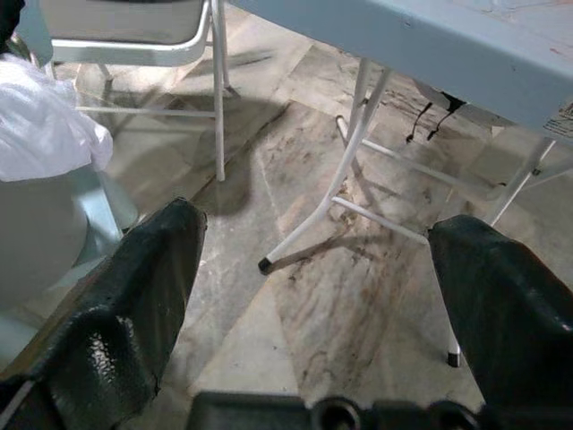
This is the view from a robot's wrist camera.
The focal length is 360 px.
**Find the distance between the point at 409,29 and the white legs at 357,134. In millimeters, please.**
538 mm

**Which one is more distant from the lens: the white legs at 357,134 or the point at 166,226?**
the white legs at 357,134

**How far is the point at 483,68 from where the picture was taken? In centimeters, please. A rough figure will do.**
23 cm

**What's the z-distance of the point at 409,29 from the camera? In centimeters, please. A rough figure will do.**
23 cm

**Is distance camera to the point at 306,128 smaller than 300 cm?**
yes

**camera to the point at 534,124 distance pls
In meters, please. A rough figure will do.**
0.23 m

